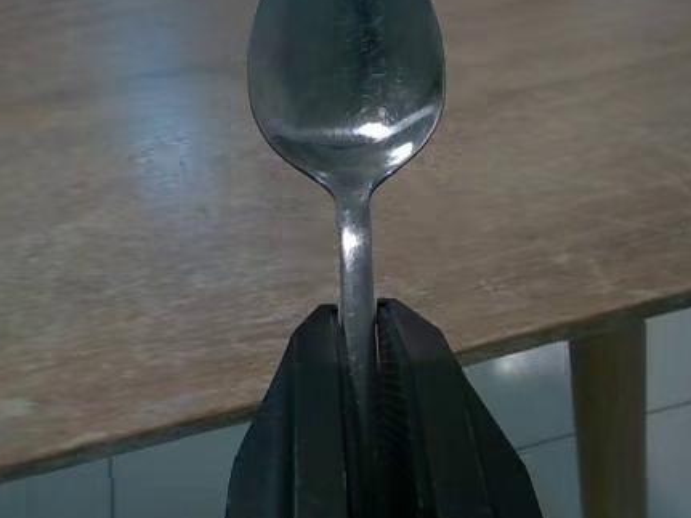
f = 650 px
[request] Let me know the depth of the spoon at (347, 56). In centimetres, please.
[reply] 12.5
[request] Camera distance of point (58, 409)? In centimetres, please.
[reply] 19.9
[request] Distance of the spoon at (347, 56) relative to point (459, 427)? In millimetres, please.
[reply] 77
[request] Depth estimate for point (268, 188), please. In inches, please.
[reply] 11.3
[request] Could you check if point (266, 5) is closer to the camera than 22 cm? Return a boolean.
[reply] True
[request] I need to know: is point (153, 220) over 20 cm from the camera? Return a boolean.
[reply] True
